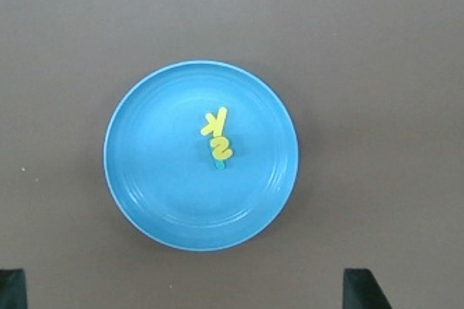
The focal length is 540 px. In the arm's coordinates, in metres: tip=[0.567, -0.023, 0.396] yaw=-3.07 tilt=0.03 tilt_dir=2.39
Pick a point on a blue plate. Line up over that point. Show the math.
Blue plate: pixel (168, 183)
Spot straight below the gripper: (203, 96)
Error right in the picture ≈ -0.039 m
Error up in the picture ≈ -0.091 m
Picture right, in the arm's axes = (cos(yaw), sin(yaw)) = (cos(-3.07), sin(-3.07)) = (-0.997, -0.072)
Picture up, in the arm's axes = (-sin(yaw), cos(yaw)) = (0.072, -0.997)
Move = error right * picture right + error up * picture up = -0.039 * (-0.997, -0.072) + (-0.091) * (0.072, -0.997) = (0.032, 0.094) m
New position = tip + move = (0.567, -0.023) + (0.032, 0.094) = (0.599, 0.071) m
Distance to move = sqrt(0.032^2 + 0.094^2) = 0.099 m
Lined up before moving (within 0.02 m)? 0.099 >= 0.02, so no
